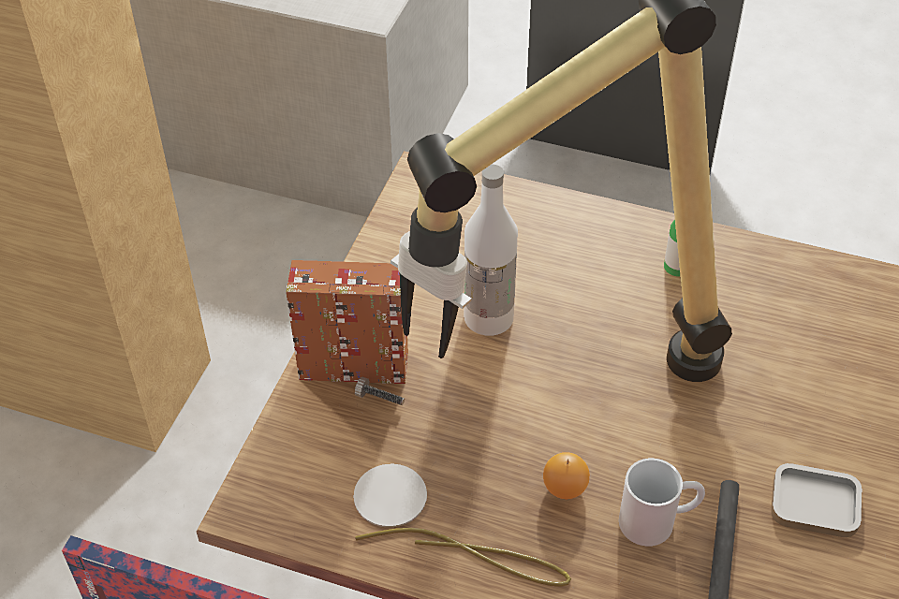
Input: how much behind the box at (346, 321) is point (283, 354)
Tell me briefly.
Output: 1.15 meters, approximately.
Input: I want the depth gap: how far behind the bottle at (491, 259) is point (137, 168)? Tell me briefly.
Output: Around 0.54 meters, I think.
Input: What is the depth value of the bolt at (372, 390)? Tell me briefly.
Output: It's roughly 1.89 meters from the lens.
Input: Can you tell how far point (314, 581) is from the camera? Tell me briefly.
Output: Maybe 2.59 meters.
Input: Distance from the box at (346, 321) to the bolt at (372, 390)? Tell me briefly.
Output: About 0.13 meters.
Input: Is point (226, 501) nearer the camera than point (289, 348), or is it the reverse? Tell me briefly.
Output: It looks like point (226, 501) is nearer.
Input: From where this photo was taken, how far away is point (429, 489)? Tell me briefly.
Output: 1.80 meters or so.
